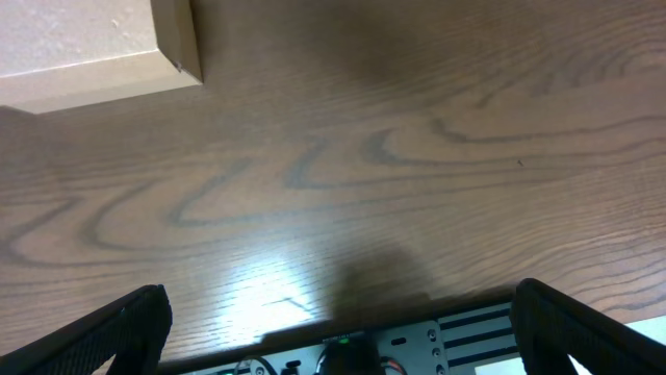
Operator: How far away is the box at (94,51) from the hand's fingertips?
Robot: Looks like 29.6 cm.
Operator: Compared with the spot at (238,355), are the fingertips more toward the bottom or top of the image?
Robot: The fingertips are nearer the top of the image than the spot at (238,355).
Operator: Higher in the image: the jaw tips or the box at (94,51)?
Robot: The box at (94,51) is higher in the image.
